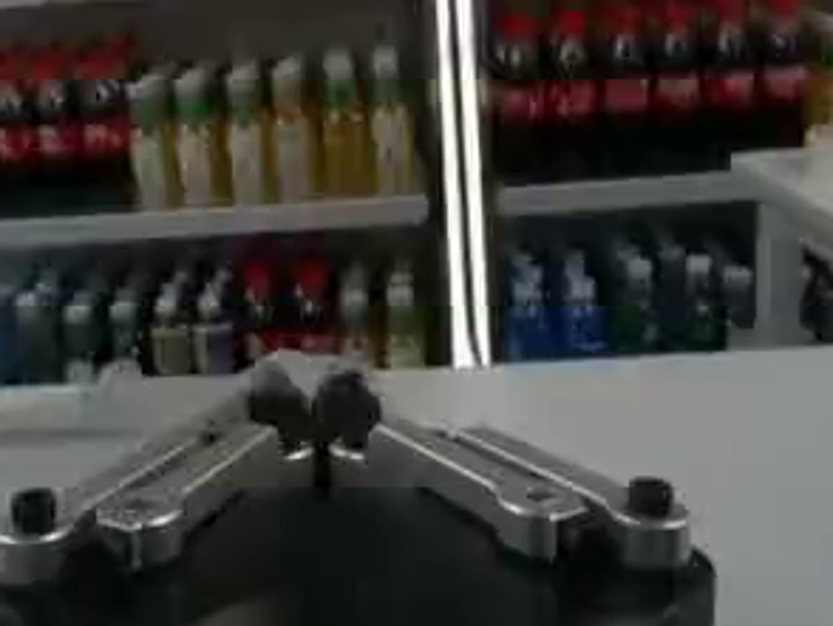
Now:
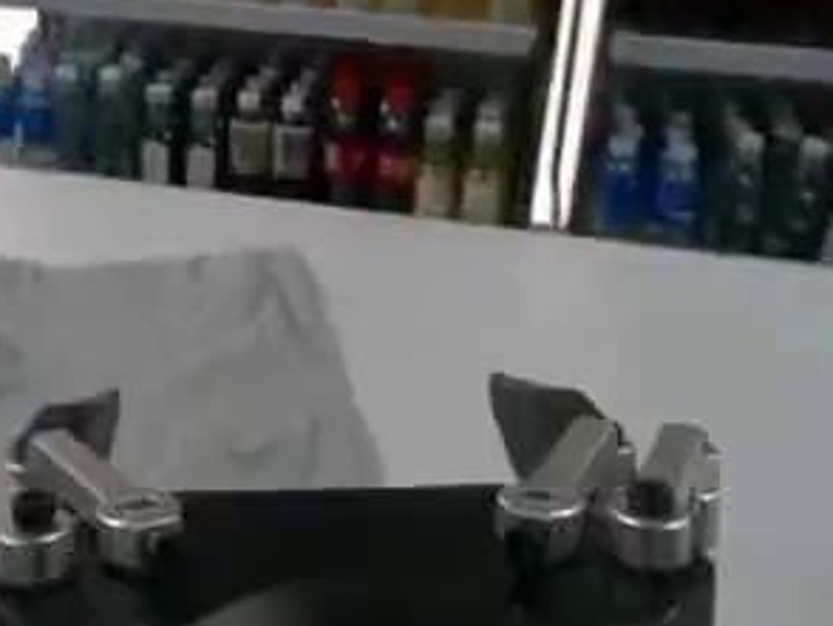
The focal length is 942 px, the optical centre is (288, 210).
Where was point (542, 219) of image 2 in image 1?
[465, 365]
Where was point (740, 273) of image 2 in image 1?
[642, 371]
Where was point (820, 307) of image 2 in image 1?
[716, 388]
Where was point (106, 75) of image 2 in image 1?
[22, 303]
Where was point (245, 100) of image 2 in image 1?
[162, 306]
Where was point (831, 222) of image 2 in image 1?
[728, 328]
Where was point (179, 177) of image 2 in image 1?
hidden
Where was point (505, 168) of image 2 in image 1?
[422, 331]
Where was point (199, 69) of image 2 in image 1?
[115, 283]
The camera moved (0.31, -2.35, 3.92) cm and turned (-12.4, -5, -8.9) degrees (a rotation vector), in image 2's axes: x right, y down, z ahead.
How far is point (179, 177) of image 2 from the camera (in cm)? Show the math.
Match in image 1: hidden, so can't triangulate
Depth by eye ≈ 148.1 cm
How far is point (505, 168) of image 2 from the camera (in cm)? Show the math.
Match in image 1: (422, 331)
Lens distortion: small
Corrected for the turn = (422, 331) rotated by (12.4, 5, 8.9) degrees = (501, 153)
Shift in y = 153 - 168 = -15 px
Pixels from centre = 153 - 210 = -57 px
Depth = (focal length * move down - pixels from centre * move ahead) / shift = (942 * (-2.35) - (-57) * 3.92) / (-15) = (-2213.7 - (-223.44)) / (-15) = -1990.26 / (-15) = 132.7 cm
